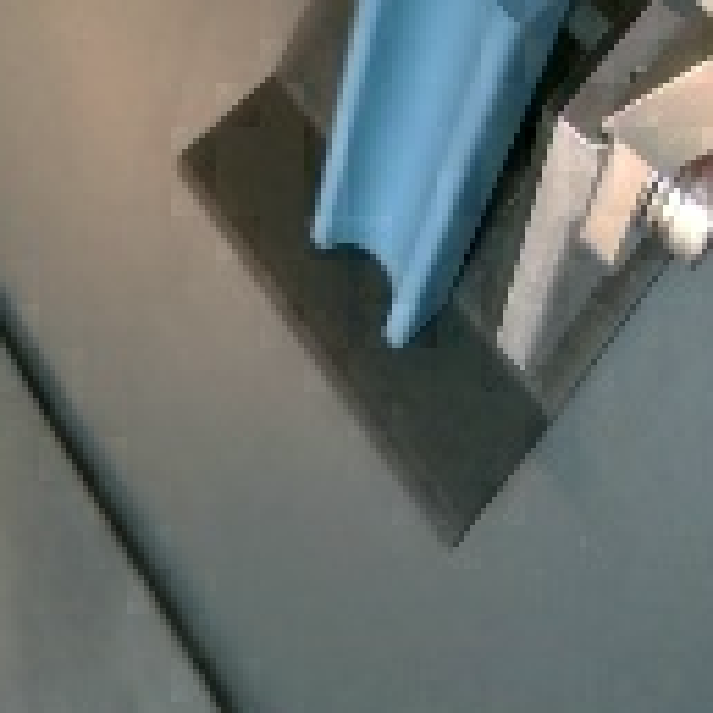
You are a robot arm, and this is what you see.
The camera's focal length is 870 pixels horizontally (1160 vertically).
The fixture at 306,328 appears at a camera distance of 9.8 inches.
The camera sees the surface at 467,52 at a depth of 7.4 inches.
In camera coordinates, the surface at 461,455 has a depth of 9.6 inches.
